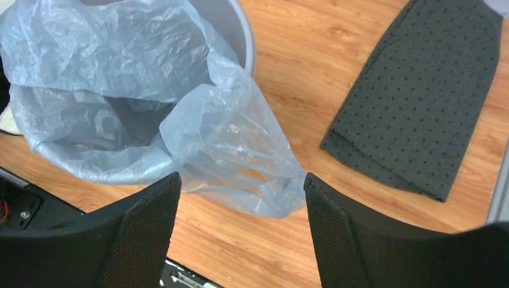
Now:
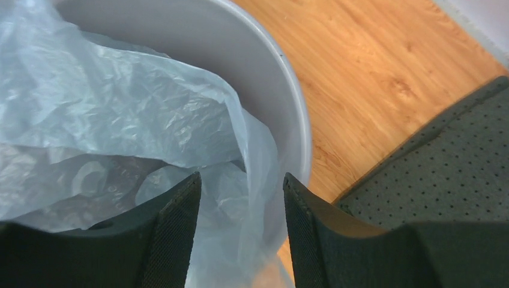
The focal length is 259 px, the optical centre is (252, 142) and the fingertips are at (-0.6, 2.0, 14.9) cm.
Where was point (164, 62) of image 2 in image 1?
[137, 4]
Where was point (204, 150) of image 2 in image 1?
[187, 82]
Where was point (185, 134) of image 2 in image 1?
[167, 64]
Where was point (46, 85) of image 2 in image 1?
[64, 41]
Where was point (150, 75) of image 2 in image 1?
[130, 17]
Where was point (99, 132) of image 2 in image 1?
[106, 70]
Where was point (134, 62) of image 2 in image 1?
[117, 9]
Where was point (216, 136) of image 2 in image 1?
[193, 67]
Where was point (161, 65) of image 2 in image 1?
[135, 6]
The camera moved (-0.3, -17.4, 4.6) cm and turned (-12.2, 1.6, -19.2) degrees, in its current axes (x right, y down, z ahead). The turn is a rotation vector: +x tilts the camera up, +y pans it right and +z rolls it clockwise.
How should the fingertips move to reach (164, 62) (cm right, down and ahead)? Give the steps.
Same point in image 1: (137, 4)
Lens distortion: small
Without the rotation = (137, 4) rotated by (12.2, -1.6, 19.2) degrees = (179, -119)
Shift in y = -119 - 62 = -181 px
Pixels from centre = -119 - 142 = -261 px
Depth = (focal length × move down - pixels from centre × move ahead) / shift = (259 × (-17.4) - (-261) × 4.6) / (-181) = (-4506.6 - (-1200.6)) / (-181) = -3306 / (-181) = 18.3 cm
Right of the camera = (x - centre x) × depth / focal length = (164 - 252) × 18.3 / 259 = -6.2 cm
Down from the camera = (y - centre y) × depth / focal length = (62 - 142) × 18.3 / 259 = -5.7 cm
Offset = (right, down, depth) - fingertips = (-6.2, -5.7, 18.3) - (-0.6, 2.0, 14.9) = (-5.6, -7.7, 3.4) cm
Is that point where the fingertips would close? no
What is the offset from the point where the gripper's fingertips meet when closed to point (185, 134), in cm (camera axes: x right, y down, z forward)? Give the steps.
Same point in image 1: (167, 64)
Lens distortion: small
Without the rotation = (167, 64) rotated by (12.2, -1.6, 19.2) degrees = (193, -30)
Shift in y = -30 - 134 = -164 px
Pixels from centre = -30 - 142 = -172 px
Depth = (focal length × move down - pixels from centre × move ahead) / shift = (259 × (-17.4) - (-172) × 4.6) / (-164) = (-4506.6 - (-791.2)) / (-164) = -3715.4 / (-164) = 22.7 cm
Right of the camera = (x - centre x) × depth / focal length = (185 - 252) × 22.7 / 259 = -5.9 cm
Down from the camera = (y - centre y) × depth / focal length = (134 - 142) × 22.7 / 259 = -0.7 cm
Offset = (right, down, depth) - fingertips = (-5.9, -0.7, 22.7) - (-0.6, 2.0, 14.9) = (-5.3, -2.7, 7.8) cm
Is that point where the fingertips would close? no
